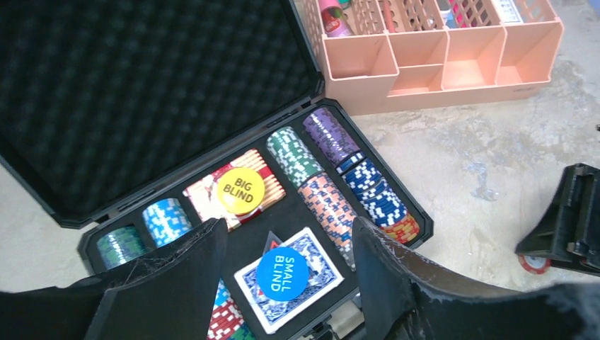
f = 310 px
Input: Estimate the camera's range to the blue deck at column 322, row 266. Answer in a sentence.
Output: In camera coordinates, the blue deck at column 322, row 266 has a depth of 30.8cm.
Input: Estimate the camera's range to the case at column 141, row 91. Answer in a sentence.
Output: In camera coordinates, the case at column 141, row 91 has a depth of 32.4cm.
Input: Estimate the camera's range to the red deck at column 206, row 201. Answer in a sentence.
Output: In camera coordinates, the red deck at column 206, row 201 has a depth of 32.5cm.
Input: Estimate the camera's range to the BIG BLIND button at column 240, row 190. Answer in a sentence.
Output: In camera coordinates, the BIG BLIND button at column 240, row 190 has a depth of 31.4cm.
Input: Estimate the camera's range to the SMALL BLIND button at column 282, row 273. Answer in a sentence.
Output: In camera coordinates, the SMALL BLIND button at column 282, row 273 has a depth of 28.8cm.
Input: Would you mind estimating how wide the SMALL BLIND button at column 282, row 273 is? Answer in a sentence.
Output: The real-world width of the SMALL BLIND button at column 282, row 273 is close to 5.0cm.
